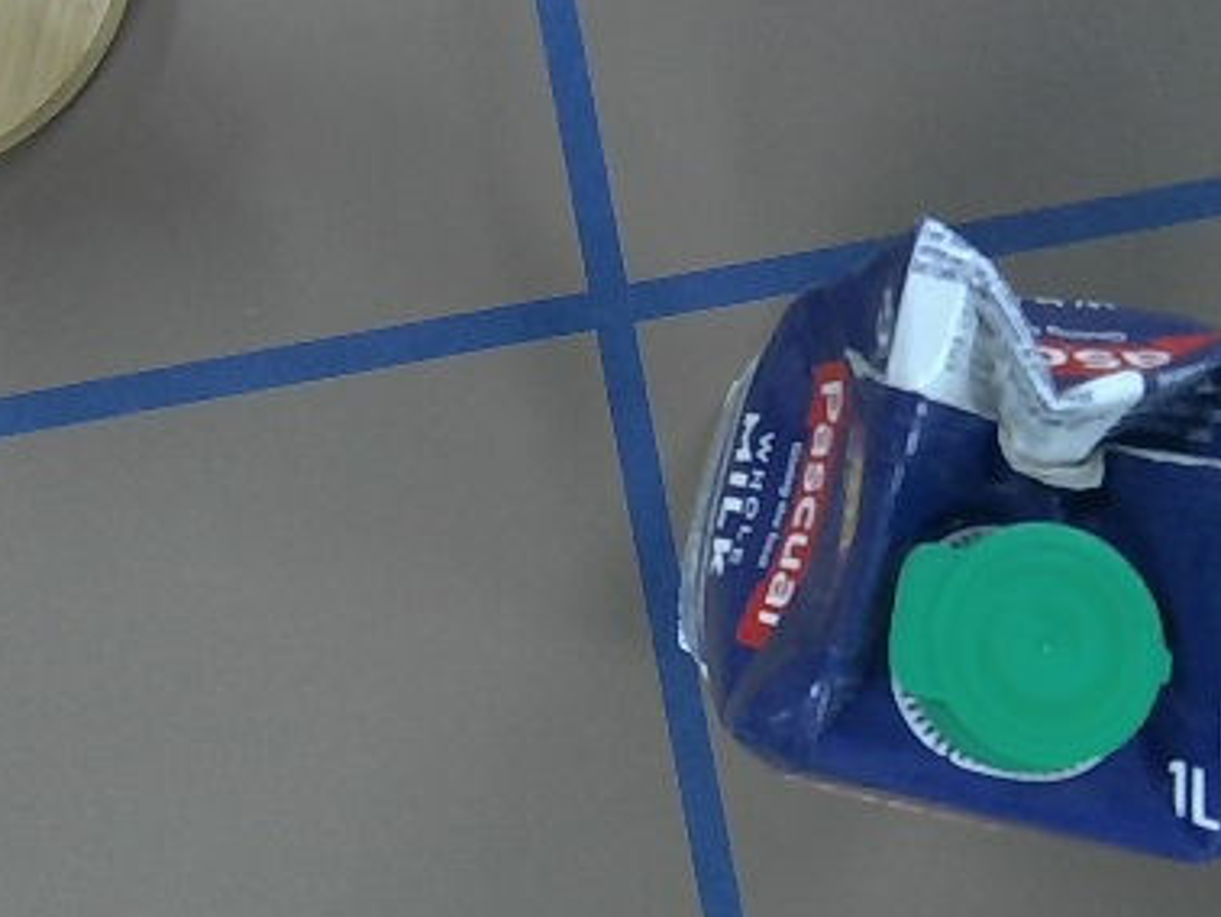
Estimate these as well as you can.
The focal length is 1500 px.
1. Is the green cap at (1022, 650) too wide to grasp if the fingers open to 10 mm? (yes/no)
Yes
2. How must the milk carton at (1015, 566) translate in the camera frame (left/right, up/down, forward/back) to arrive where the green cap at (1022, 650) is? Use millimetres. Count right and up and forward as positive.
[+1, -11, +0]
